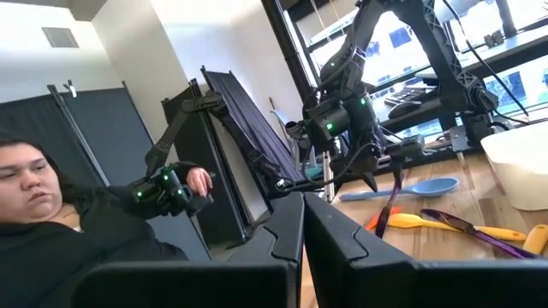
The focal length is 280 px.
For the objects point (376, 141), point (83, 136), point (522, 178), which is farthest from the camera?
point (83, 136)

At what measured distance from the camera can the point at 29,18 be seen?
2.840m

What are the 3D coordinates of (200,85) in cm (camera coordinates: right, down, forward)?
(-99.4, -86.4, 350.2)

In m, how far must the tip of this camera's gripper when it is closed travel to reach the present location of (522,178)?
0.420

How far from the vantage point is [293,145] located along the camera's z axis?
3170mm

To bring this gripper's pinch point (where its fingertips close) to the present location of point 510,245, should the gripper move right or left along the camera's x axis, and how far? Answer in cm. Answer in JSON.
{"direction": "right", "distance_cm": 26.5}

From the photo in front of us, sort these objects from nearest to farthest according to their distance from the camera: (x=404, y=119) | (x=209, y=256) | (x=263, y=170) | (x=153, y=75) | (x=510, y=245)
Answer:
(x=510, y=245), (x=263, y=170), (x=404, y=119), (x=209, y=256), (x=153, y=75)

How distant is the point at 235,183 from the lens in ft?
11.522

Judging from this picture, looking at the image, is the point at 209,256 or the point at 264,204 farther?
the point at 264,204

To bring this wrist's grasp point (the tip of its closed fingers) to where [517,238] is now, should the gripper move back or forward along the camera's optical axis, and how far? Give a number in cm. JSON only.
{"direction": "forward", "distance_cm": 23.5}

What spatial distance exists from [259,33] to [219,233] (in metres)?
2.787

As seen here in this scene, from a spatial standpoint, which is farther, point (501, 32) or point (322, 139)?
point (501, 32)

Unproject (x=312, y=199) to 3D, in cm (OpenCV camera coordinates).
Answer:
(1.1, 1.6, 9.6)

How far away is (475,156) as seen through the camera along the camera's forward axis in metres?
0.618

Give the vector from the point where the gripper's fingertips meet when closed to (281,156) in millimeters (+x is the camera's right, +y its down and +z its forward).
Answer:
(12, 16, 3667)

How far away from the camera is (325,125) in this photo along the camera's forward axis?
48.1 cm

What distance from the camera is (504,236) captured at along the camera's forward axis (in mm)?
355

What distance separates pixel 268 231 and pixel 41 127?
244.3cm

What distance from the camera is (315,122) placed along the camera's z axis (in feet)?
1.598

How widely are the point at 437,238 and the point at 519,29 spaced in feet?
4.845

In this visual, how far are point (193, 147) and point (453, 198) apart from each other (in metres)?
3.222

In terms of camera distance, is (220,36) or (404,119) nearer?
(404,119)

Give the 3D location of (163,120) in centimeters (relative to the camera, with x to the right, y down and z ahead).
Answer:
(-153.6, -45.5, 368.5)

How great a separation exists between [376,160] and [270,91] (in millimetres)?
3815

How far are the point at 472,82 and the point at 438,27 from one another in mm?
140

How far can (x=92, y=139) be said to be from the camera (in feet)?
6.877

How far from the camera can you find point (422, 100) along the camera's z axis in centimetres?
111.7
